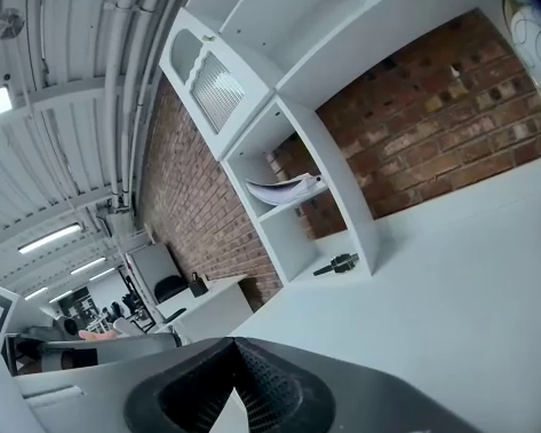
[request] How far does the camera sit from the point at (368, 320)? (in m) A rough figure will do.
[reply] 0.26m
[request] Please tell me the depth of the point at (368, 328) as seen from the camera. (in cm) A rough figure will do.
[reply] 24cm
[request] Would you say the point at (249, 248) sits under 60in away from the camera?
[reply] yes
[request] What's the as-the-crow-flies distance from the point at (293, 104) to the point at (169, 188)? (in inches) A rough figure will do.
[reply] 64in
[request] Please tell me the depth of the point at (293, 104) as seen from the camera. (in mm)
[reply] 463mm
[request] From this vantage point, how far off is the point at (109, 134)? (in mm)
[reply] 1240mm
